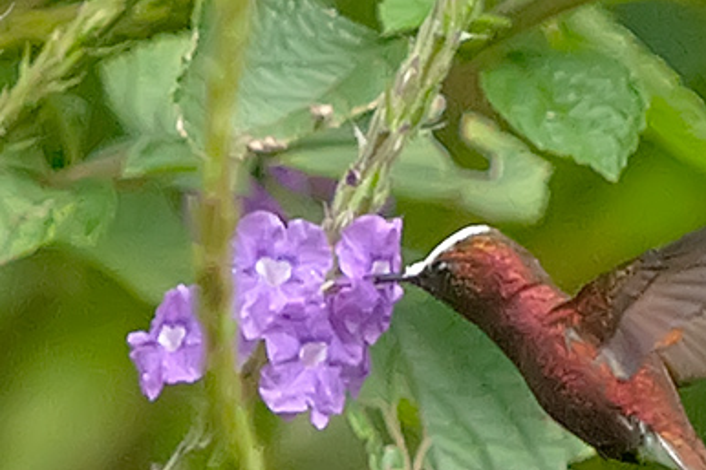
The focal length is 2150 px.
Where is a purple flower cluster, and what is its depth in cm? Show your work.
Position in the image: (288, 313)
Edge pixels: (141, 372), (401, 266)
Size in the image = √((401 - 141)² + (372 - 266)²) = 281 px
Physical size ≈ 3.6 cm
Distance from the camera = focal length × physical size / size in the image = 2150 × 3.6 / 281 = 27.5 cm
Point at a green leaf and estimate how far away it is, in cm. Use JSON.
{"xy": [472, 443], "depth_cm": 28.6}
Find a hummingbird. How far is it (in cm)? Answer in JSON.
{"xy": [657, 328], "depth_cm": 28.1}
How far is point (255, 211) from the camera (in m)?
0.280
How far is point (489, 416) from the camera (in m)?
0.287
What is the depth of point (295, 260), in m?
0.273
